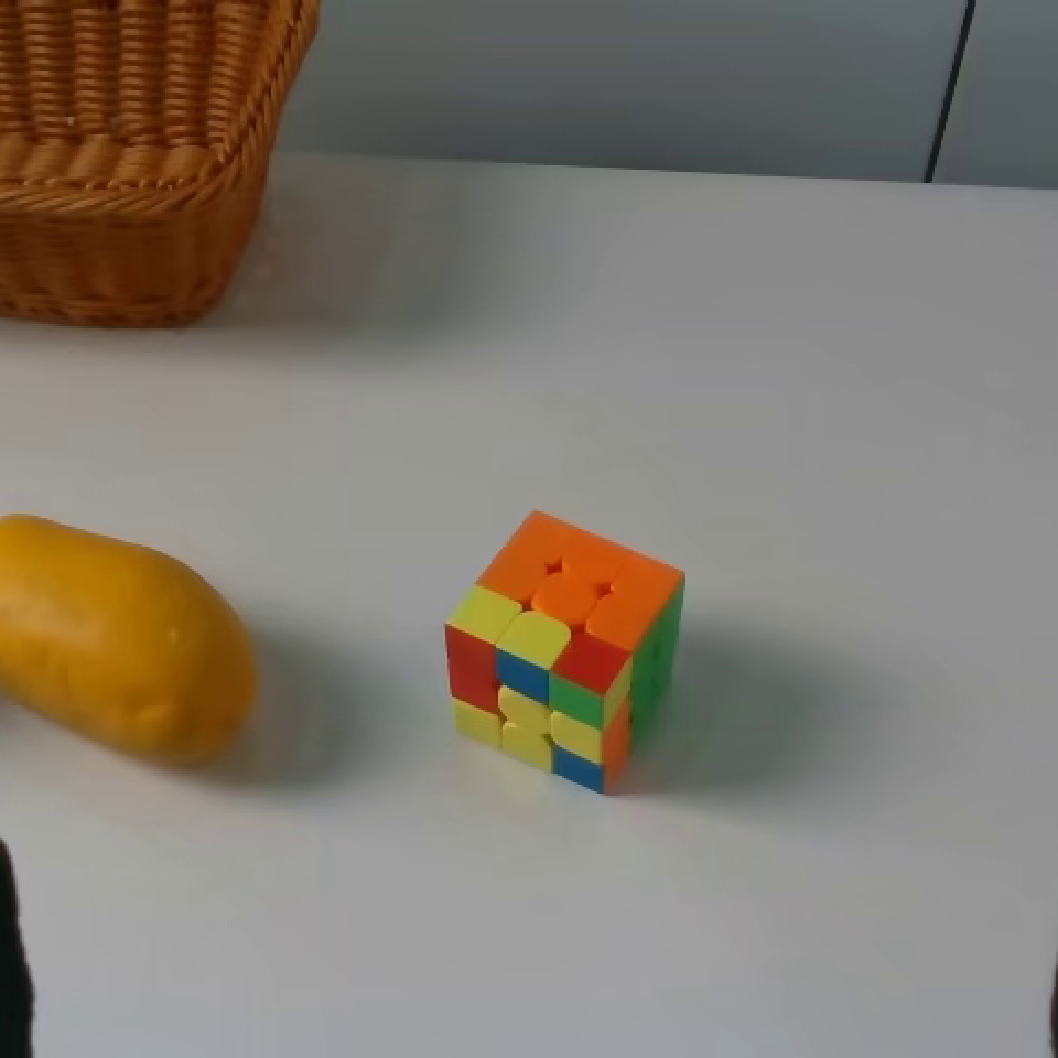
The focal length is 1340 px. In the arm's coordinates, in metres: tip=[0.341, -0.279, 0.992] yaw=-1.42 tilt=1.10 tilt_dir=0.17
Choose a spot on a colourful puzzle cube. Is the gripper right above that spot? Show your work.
Colourful puzzle cube: at (563, 649)
Spot straight below the gripper: below the picture
Gap right in the picture ≈ 0.017 m
Gap up in the picture ≈ 0.166 m
Picture right, in the arm's axes = (cos(yaw), sin(yaw)) = (cos(-1.42), sin(-1.42)) = (0.150, -0.989)
Picture up, in the arm's axes = (-sin(yaw), cos(yaw)) = (0.989, 0.150)
Move = gap right × picture right + gap up × picture up = 0.017 × (0.150, -0.989) + 0.166 × (0.989, 0.150) = (0.167, 0.008) m
Target = tip + move = (0.341, -0.279) + (0.167, 0.008) = (0.508, -0.271) m
Distance to move = √(0.167² + 0.008²) = 0.167 m
Lined up (within 0.02 m)? 0.167 ≥ 0.02, so no
